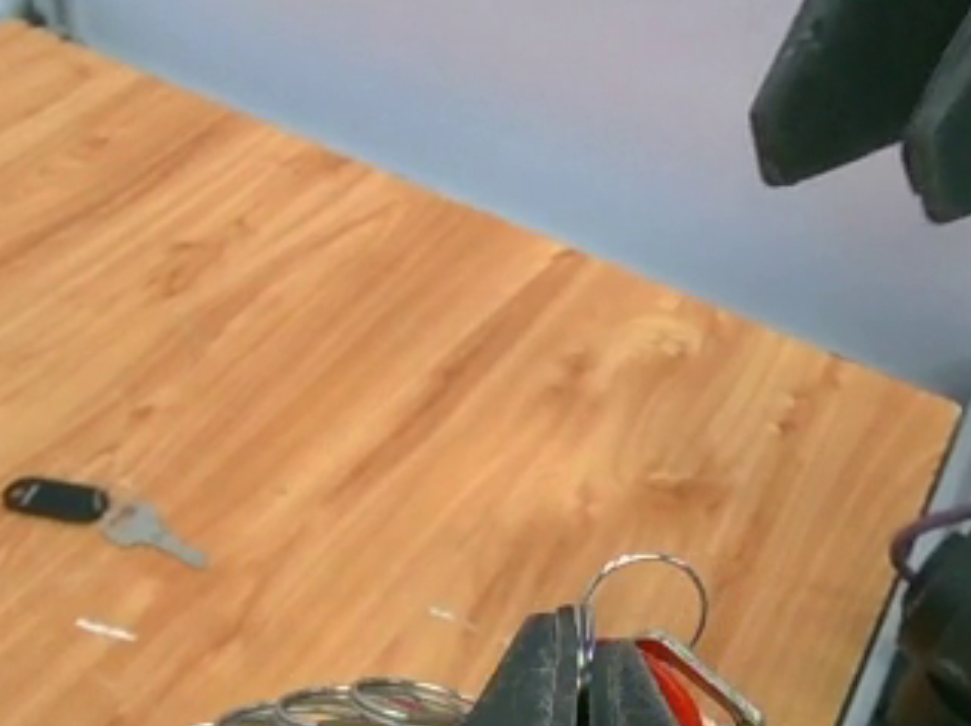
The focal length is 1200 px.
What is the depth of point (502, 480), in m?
0.601
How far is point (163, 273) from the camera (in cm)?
67.1
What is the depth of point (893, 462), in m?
0.657
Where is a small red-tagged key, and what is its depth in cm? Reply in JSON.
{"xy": [59, 501], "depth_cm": 54.4}
